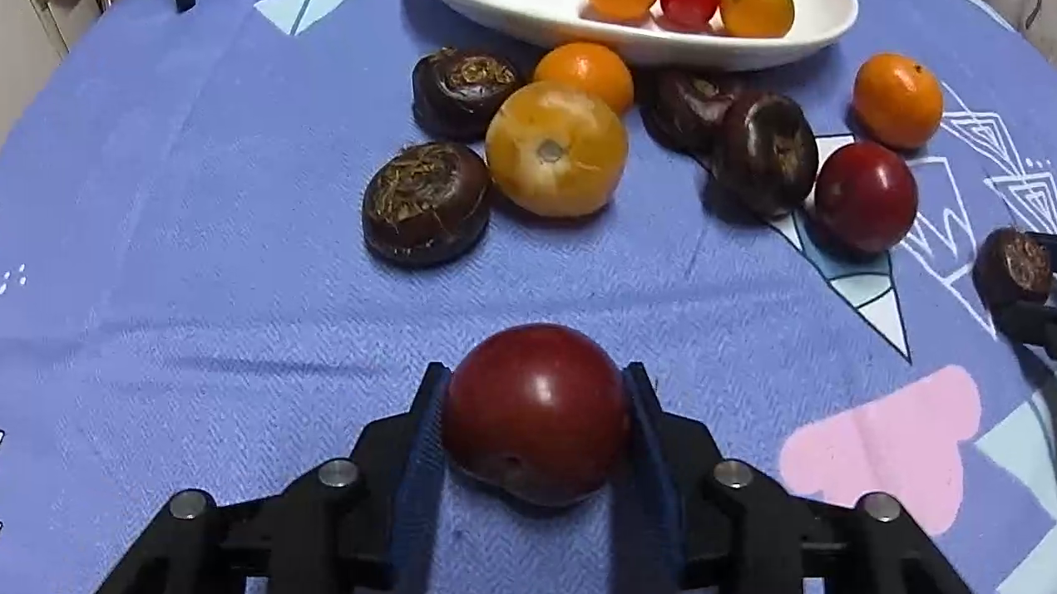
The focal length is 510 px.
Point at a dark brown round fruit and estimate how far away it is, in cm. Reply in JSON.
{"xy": [427, 202], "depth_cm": 14.1}
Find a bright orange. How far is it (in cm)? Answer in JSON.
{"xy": [898, 96], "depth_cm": 16.9}
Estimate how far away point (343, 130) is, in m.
0.190
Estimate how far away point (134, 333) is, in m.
0.133
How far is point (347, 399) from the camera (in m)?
0.126
